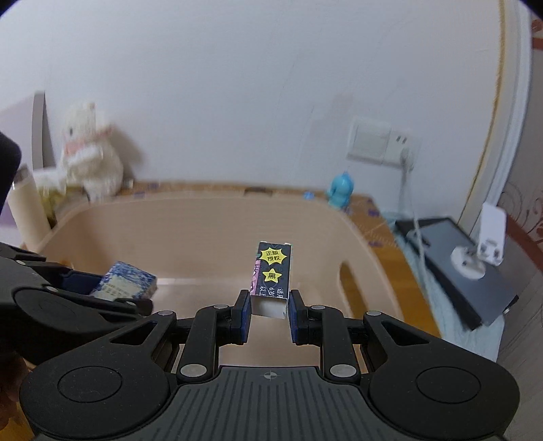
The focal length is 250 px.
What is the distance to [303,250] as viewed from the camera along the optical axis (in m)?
0.287

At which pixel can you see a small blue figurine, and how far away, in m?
(341, 190), 0.468 m

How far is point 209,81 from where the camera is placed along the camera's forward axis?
421mm

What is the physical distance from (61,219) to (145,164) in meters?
0.244

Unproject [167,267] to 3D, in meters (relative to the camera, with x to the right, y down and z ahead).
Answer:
(-0.125, 0.036, 0.295)

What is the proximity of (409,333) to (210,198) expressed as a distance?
8.74 inches

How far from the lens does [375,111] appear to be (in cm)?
44.7

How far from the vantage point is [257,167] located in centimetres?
53.5

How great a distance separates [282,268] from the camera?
0.476ft

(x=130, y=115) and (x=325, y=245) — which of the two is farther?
(x=130, y=115)

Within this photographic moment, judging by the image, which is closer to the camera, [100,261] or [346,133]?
[100,261]

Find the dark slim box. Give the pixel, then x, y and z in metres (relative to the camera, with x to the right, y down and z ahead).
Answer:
(273, 276), at (0.002, 0.021, 0.141)

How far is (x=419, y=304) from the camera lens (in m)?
0.299

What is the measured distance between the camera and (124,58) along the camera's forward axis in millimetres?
371

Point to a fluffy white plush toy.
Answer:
(90, 153)

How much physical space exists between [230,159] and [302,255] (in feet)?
1.068

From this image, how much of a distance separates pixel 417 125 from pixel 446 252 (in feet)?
0.943

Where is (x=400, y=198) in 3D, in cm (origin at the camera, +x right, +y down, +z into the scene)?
(32.4, -10.0, 56.4)

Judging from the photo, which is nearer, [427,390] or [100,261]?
[427,390]

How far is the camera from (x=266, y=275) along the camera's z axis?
141mm
